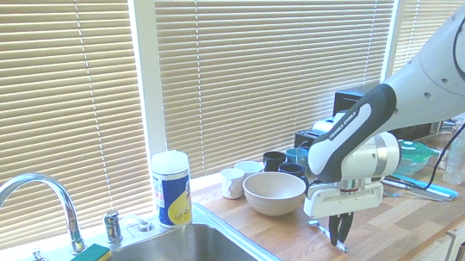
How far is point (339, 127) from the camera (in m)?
0.61
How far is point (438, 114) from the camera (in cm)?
49.0
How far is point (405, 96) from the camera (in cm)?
49.7
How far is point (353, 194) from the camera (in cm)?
82.1
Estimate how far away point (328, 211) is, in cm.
82.0
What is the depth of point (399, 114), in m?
0.51
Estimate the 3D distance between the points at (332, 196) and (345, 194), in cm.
3.4
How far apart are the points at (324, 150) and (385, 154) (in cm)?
11.9
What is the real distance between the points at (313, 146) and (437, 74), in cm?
26.2
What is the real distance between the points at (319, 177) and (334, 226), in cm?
22.9
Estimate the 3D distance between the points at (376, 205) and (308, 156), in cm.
28.6
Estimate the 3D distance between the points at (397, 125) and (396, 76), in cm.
7.4
